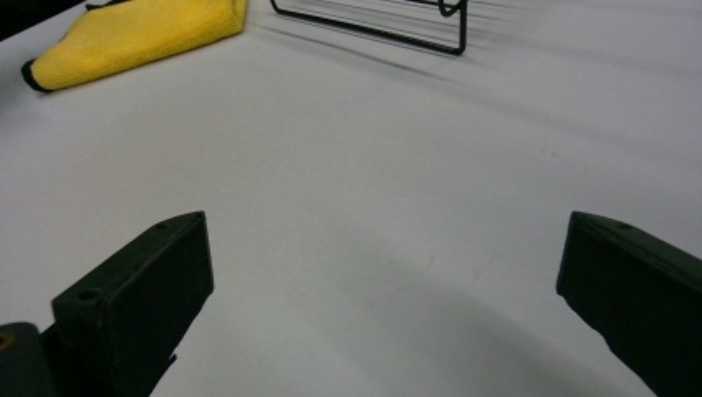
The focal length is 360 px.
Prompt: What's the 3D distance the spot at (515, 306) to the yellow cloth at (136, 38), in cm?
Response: 37.9

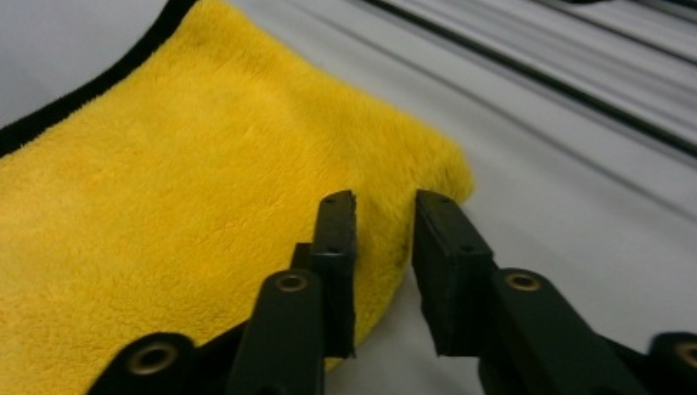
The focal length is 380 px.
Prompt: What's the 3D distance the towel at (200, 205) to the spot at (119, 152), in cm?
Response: 6.4

